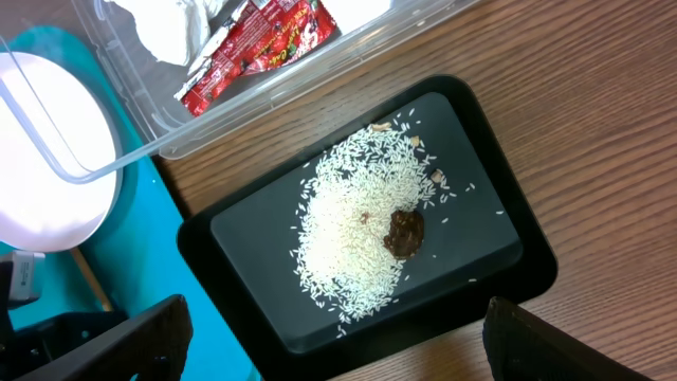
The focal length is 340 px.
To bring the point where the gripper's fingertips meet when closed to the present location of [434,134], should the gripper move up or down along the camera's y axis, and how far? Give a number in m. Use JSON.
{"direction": "up", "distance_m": 0.080}

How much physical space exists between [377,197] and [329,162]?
0.052 m

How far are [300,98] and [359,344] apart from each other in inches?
9.34

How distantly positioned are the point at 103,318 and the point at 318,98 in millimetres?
295

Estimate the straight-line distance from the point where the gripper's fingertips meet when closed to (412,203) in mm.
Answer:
215

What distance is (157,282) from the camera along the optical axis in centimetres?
35.7

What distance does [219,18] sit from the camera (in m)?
0.282

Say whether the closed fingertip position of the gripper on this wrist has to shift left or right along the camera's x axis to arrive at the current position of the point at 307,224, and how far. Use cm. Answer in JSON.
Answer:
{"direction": "left", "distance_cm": 2.6}

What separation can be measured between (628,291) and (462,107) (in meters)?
0.214

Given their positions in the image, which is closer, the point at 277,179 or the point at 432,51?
the point at 432,51

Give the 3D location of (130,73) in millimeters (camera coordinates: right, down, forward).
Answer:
(-186, -105, 309)

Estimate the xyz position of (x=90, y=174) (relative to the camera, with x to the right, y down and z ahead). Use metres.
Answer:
(-0.165, -0.010, 0.229)

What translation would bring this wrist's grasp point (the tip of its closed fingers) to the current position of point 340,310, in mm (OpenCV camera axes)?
(5, 83, 238)

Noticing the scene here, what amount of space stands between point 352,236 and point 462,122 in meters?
0.135

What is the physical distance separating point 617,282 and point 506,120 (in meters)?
0.170

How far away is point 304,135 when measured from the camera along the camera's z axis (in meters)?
0.303

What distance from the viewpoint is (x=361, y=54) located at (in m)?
0.280

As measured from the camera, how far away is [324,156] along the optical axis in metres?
0.302

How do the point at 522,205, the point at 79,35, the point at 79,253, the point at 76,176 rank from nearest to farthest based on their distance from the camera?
the point at 76,176 → the point at 522,205 → the point at 79,35 → the point at 79,253

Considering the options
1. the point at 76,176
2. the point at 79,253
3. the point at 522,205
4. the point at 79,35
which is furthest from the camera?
the point at 79,253

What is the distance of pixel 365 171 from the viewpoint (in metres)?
0.299

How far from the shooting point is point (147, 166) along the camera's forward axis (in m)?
0.330

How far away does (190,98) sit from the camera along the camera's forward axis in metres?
0.264

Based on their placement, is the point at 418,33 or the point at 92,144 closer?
the point at 418,33

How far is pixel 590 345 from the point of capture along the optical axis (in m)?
0.305

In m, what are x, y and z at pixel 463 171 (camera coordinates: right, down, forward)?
(0.107, -0.014, 0.287)

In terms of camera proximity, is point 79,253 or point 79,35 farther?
point 79,253
